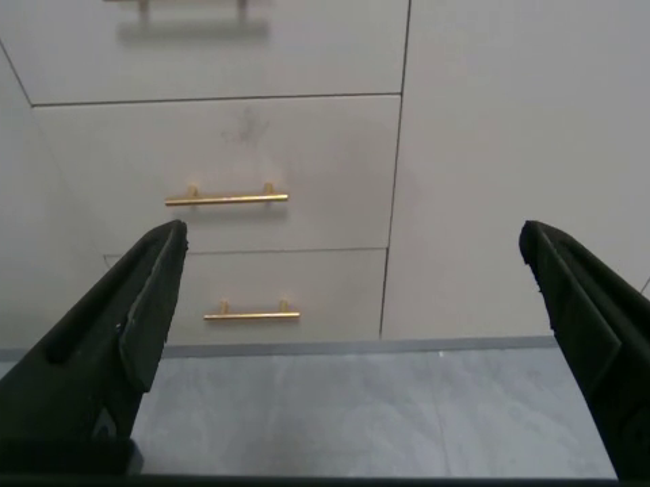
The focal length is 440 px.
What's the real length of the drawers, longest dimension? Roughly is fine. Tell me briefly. The longest side of the drawers is approximately 0.41m.
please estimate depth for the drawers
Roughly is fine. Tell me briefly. The depth of the drawers is 0.53m.
